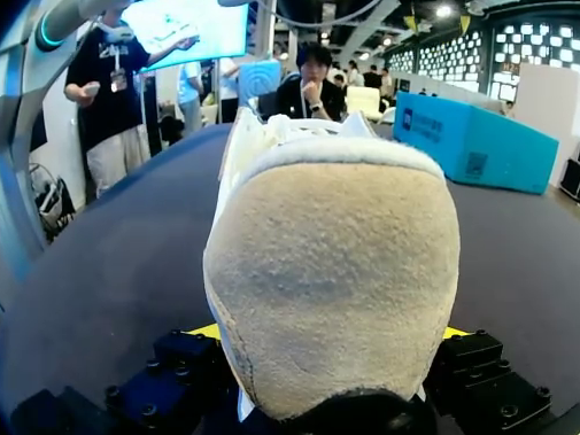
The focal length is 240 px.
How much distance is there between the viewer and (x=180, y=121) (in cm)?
342.7

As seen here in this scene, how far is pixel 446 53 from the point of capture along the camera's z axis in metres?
4.721

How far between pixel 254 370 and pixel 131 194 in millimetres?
391

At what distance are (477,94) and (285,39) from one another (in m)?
5.434

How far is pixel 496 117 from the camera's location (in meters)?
0.266

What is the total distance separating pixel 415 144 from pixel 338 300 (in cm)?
55.0

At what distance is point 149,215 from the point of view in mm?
276

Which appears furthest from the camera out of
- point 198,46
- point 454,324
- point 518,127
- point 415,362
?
point 198,46

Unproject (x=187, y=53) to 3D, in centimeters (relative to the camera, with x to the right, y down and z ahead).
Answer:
(-81.9, -121.9, 138.8)

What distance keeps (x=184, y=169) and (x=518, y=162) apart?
63.9 cm

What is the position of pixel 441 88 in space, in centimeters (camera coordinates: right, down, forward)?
(382.6, -354.6, 482.4)

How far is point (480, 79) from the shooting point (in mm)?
4050

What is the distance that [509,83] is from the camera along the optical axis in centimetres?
328.8

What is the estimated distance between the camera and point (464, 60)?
14.029ft

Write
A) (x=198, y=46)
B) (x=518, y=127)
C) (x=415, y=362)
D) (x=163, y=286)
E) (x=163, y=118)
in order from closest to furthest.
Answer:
(x=415, y=362)
(x=163, y=286)
(x=518, y=127)
(x=198, y=46)
(x=163, y=118)

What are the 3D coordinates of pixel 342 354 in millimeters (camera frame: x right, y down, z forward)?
(12, 33, 51)

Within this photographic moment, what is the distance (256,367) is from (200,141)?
665 millimetres

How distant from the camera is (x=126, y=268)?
0.190 m

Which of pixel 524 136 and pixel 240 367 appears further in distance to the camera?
pixel 524 136

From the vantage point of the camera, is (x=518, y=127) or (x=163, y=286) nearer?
(x=163, y=286)

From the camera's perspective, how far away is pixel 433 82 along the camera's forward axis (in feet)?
16.119

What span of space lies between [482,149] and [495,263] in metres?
0.244

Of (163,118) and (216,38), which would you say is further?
(163,118)
